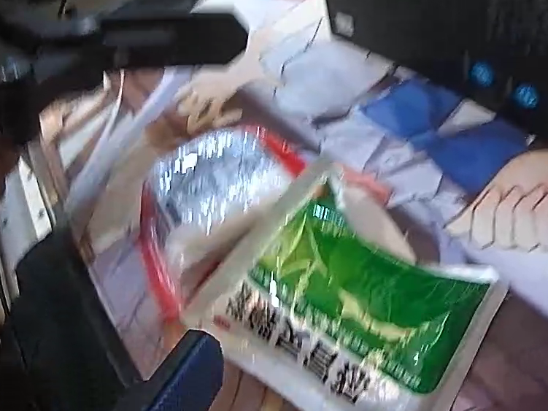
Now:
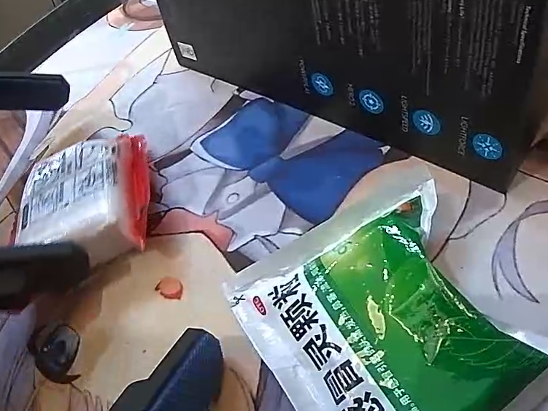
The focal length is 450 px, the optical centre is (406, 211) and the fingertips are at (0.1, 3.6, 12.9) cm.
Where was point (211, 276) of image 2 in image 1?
[371, 225]
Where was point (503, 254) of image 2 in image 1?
out of view
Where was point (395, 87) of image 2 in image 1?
out of view
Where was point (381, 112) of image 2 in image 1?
[534, 107]
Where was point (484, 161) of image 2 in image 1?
out of view
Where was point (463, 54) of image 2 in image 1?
out of view
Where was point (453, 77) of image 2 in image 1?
out of view
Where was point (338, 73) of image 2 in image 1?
[500, 67]
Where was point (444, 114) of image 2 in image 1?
out of view
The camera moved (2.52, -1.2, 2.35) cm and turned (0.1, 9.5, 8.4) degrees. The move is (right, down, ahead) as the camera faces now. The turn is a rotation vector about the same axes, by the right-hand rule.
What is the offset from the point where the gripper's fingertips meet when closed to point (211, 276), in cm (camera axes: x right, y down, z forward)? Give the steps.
In image 1: (371, 225)
Lens distortion: too large to triangulate
Depth ≈ 13.8 cm
Right of the camera ≈ -6.5 cm
Down from the camera ≈ 2.2 cm
Offset = (right, down, depth) - fingertips = (-6.5, 2.2, 13.8) - (0.1, 3.6, 12.9) = (-6.6, -1.4, 0.9) cm
Between the fingers? no
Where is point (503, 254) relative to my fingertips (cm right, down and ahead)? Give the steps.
In image 1: out of view, so can't triangulate
Depth ≈ 14.3 cm
Right of the camera = (x - centre x) · depth / focal length = (503 - 406) · 14.3 / 450 = 3.1 cm
Down from the camera = (y - centre y) · depth / focal length = (254 - 211) · 14.3 / 450 = 1.4 cm
Offset = (right, down, depth) - fingertips = (3.1, 1.4, 14.3) - (0.1, 3.6, 12.9) = (3.0, -2.2, 1.4) cm
Between the fingers? no
